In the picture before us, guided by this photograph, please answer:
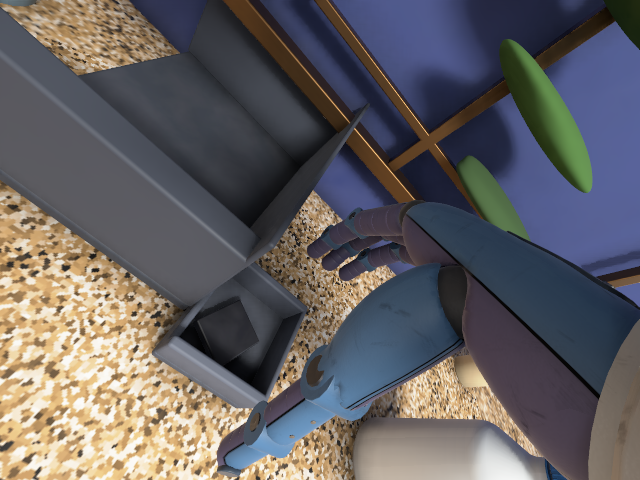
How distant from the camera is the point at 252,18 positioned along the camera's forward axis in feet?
1.056

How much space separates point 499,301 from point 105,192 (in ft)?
0.751

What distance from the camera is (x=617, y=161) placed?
1.107ft

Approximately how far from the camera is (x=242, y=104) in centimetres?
43.2

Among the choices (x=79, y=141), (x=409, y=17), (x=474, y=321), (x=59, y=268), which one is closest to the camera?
(x=474, y=321)

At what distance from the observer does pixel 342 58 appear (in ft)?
1.187

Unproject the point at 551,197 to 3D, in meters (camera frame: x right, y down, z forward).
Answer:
(0.326, -0.060, 0.387)

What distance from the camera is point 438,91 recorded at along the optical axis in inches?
13.81

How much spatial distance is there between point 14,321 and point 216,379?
0.150 m

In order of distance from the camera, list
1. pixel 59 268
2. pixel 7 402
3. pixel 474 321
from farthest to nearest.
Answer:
pixel 59 268
pixel 7 402
pixel 474 321

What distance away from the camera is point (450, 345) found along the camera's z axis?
80 mm

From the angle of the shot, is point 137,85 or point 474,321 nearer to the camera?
point 474,321

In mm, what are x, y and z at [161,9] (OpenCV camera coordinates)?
(-228, -331, 395)

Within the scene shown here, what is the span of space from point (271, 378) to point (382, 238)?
0.167 metres

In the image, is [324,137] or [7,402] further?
[324,137]

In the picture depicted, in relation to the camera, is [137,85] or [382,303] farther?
[137,85]

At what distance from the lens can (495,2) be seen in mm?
286

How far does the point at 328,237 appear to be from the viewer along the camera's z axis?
0.675ft

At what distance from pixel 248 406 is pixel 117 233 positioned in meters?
0.186

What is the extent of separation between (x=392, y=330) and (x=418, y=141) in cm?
33.3

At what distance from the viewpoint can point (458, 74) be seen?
1.094ft

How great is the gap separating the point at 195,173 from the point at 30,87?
18.2cm

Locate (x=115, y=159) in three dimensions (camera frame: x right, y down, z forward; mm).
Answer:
(-120, -47, 162)
